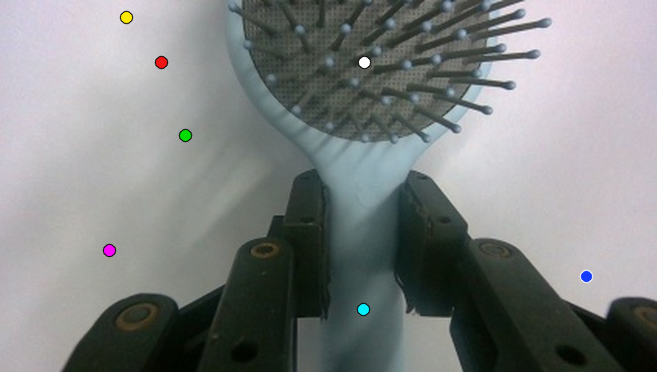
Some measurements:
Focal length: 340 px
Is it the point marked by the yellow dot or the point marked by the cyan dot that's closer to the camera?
point marked by the cyan dot
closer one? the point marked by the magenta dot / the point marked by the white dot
point marked by the white dot
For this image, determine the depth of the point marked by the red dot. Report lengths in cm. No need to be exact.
12
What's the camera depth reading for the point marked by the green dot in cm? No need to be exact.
13
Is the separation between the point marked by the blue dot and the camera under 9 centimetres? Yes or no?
No.
